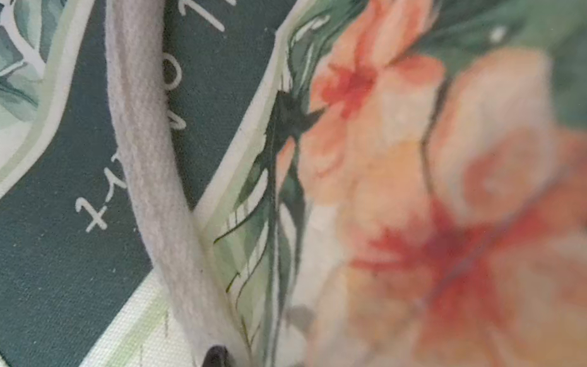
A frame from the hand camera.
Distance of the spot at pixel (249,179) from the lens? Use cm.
12.3 centimeters.
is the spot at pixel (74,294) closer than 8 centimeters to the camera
No.
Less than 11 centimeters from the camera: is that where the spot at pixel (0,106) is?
No.
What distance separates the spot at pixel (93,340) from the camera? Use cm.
14.7 centimeters.
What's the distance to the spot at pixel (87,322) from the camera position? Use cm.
14.8 centimeters.
